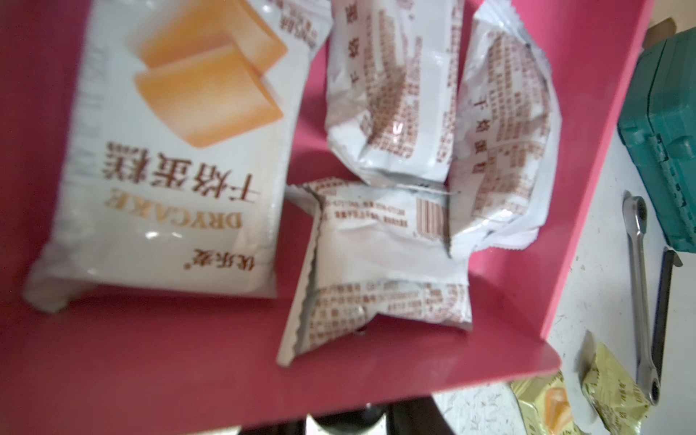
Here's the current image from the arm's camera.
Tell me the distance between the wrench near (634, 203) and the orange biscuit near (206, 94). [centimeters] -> approx 45.9 cm
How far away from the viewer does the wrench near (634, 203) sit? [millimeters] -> Roughly 300 mm from the viewpoint.
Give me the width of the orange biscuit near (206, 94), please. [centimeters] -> 2.4 cm, roughly.
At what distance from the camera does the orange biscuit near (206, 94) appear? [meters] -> Maybe 0.056 m.
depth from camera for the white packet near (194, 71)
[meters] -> Roughly 0.055 m from the viewpoint.
